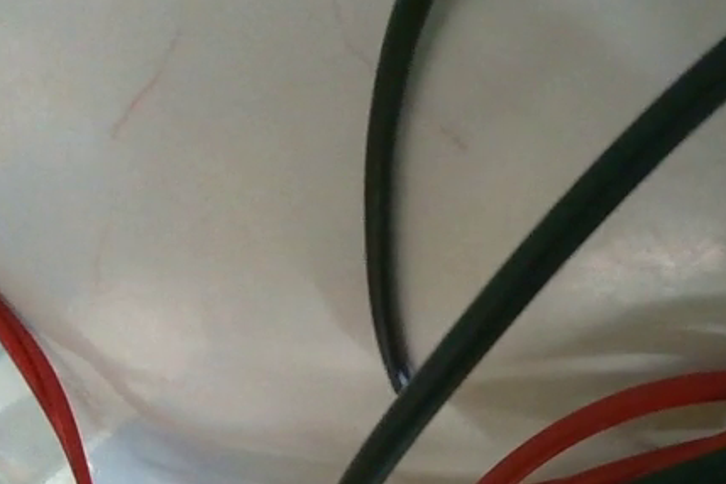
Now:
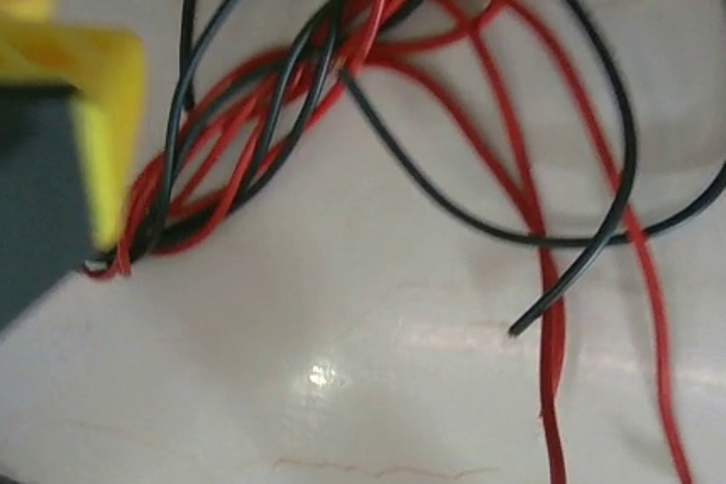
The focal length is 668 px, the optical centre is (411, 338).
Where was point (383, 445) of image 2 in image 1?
out of view
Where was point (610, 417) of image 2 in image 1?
out of view
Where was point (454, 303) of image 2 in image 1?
out of view
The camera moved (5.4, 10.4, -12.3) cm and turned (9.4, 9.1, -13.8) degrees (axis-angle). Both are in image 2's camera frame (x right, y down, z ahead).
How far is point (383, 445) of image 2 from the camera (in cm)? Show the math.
Same point in image 1: out of view, so can't triangulate
Depth ≈ 23.3 cm
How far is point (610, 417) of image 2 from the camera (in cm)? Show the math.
Same point in image 1: out of view, so can't triangulate
Depth ≈ 18.8 cm
